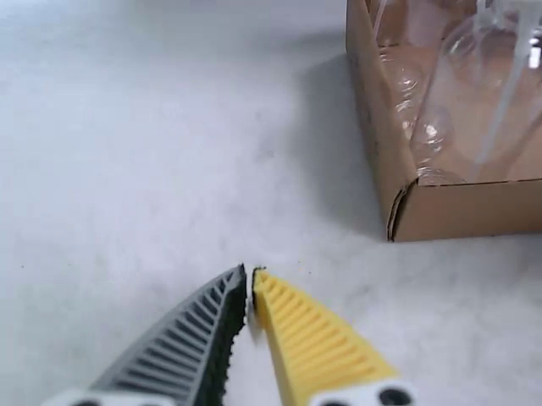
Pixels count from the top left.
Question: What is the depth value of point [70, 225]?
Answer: 230 millimetres

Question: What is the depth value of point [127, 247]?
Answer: 218 millimetres

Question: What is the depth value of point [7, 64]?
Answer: 331 millimetres

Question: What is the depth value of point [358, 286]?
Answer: 190 millimetres

